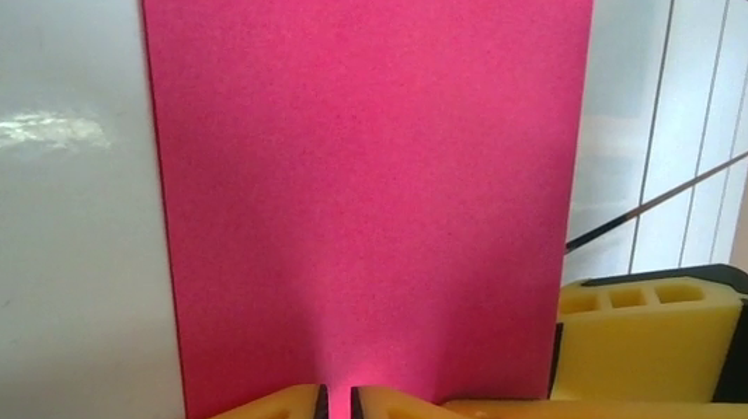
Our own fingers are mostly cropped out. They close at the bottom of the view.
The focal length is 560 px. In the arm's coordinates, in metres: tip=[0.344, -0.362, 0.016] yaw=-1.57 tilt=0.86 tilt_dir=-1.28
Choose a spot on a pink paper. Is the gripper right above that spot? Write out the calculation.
Pink paper: pixel (366, 32)
Going straight down, the gripper lands at: (313, 396)
Offset right in the picture ≈ 0.010 m
Offset up in the picture ≈ 0.062 m
Picture right, in the arm's axes = (cos(yaw), sin(yaw)) = (cos(-1.57), sin(-1.57)) = (0.001, -1.000)
Picture up, in the arm's axes = (-sin(yaw), cos(yaw)) = (1.000, 0.001)
Move = offset right × picture right + offset up × picture up = 0.010 × (0.001, -1.000) + 0.062 × (1.000, 0.001) = (0.062, -0.010) m
Target = tip + move = (0.344, -0.362) + (0.062, -0.010) = (0.406, -0.372) m
Length of the move = √(0.062² + (-0.010)²) = 0.063 m
Lined up (within 0.02 m)? 0.063 ≥ 0.02, so no
